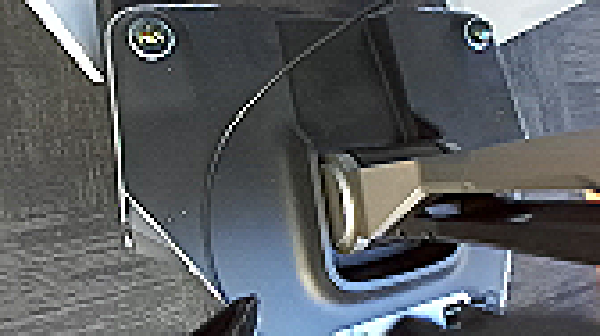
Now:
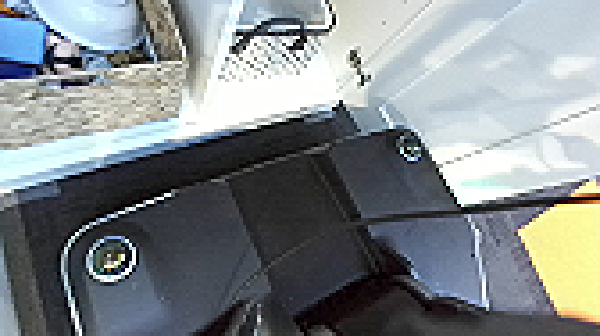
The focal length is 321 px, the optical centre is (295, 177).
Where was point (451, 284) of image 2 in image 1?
hidden
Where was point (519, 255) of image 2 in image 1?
hidden
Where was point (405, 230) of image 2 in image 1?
[449, 111]
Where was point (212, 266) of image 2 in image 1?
[243, 78]
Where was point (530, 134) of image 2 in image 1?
out of view
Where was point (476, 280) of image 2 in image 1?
hidden
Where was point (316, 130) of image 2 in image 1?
hidden
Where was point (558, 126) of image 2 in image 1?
out of view
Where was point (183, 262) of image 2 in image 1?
[217, 66]
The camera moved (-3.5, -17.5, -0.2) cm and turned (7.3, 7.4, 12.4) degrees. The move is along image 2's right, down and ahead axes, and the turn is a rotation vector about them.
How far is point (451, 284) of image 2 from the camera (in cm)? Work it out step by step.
Match in image 1: hidden, so can't triangulate
Depth by eye: about 55.7 cm
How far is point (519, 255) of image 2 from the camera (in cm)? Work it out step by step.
Match in image 1: hidden, so can't triangulate
Depth by eye: about 107.0 cm
